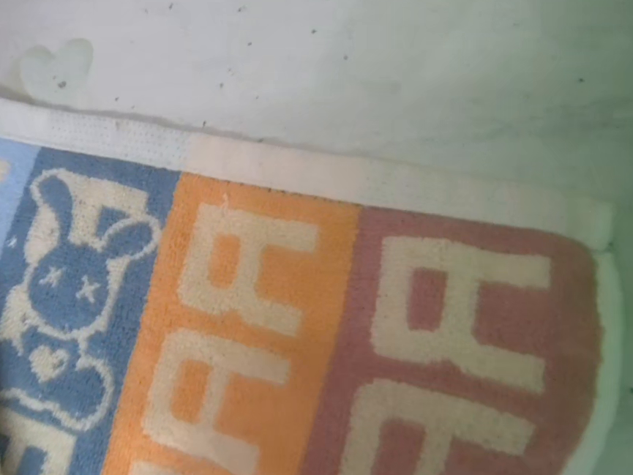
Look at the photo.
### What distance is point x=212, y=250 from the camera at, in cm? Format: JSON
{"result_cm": 16.4}

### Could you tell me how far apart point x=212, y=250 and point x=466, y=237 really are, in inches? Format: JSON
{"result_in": 3.0}

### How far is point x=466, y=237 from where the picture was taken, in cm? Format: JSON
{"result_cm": 16.5}

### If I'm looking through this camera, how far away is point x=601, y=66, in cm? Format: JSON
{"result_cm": 17.7}

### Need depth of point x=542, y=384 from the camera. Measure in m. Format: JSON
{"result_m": 0.155}

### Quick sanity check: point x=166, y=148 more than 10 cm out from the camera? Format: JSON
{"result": true}

